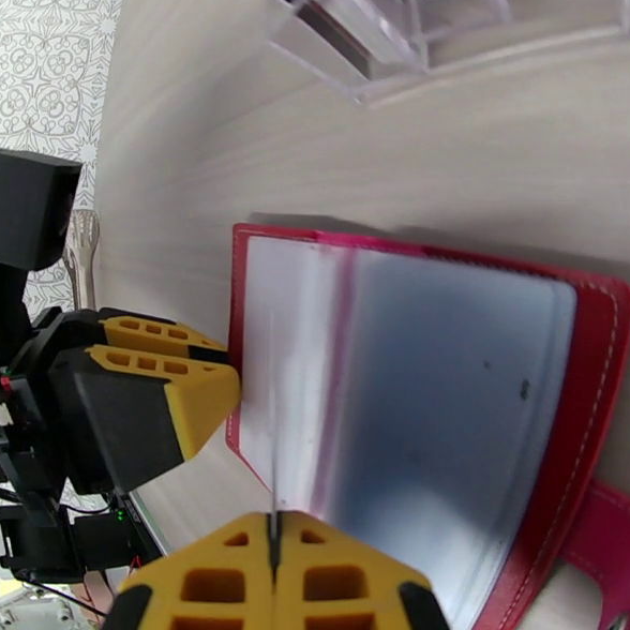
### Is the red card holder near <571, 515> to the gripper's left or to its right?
right

